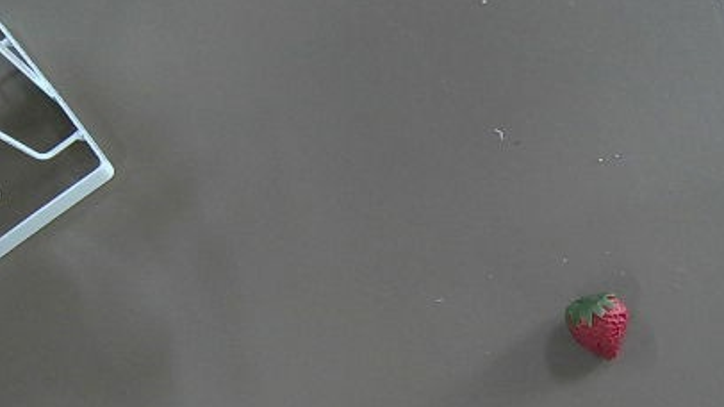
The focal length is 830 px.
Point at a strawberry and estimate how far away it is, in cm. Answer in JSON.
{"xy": [600, 316], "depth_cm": 43.3}
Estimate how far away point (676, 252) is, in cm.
46.9
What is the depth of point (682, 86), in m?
0.490
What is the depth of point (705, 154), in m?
0.481
